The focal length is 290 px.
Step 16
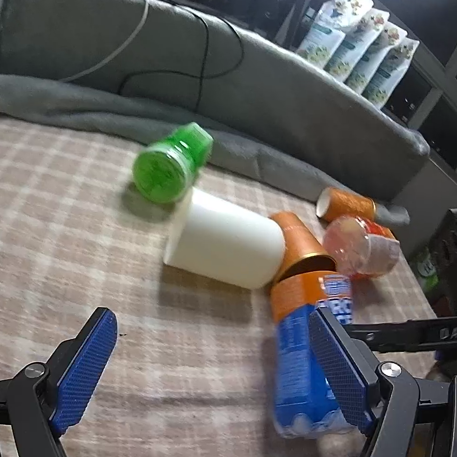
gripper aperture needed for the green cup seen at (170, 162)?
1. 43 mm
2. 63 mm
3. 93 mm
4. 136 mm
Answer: 2
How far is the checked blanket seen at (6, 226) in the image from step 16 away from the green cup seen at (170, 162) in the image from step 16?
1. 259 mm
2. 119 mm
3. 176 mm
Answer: 3
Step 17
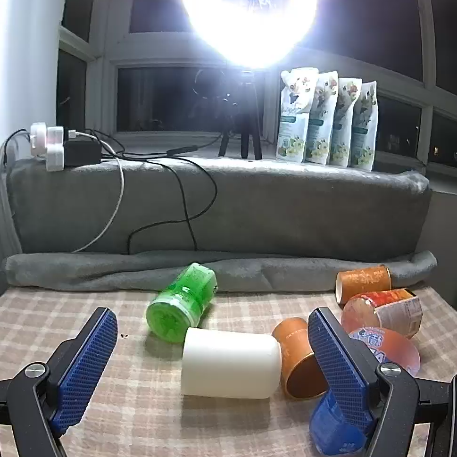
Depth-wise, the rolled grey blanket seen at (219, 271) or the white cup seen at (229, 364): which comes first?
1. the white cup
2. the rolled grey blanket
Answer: 1
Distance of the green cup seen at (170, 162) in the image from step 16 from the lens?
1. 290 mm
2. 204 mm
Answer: 1
